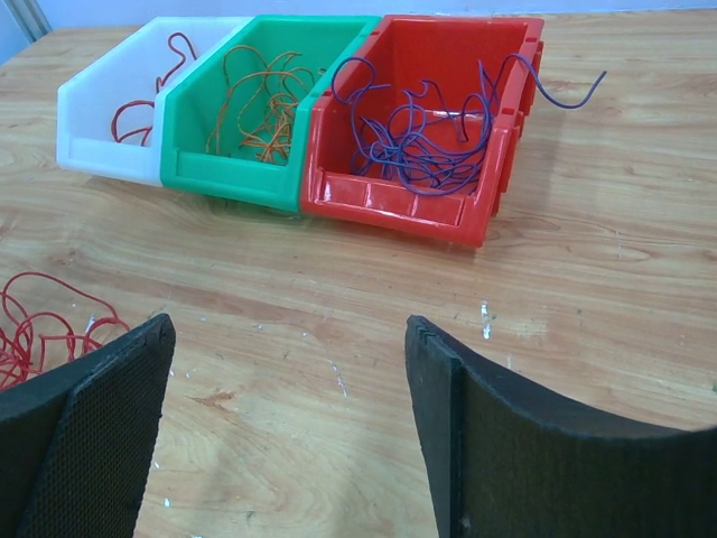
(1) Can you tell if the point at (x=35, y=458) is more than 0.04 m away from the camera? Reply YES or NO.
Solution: YES.
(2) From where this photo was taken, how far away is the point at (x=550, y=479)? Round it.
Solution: Looks like 0.06 m.
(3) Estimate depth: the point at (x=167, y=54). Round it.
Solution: The depth is 0.46 m.
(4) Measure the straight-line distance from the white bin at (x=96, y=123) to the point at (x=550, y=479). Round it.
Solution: ~0.46 m
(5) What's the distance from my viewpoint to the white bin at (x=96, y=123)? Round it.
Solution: Its depth is about 0.41 m.
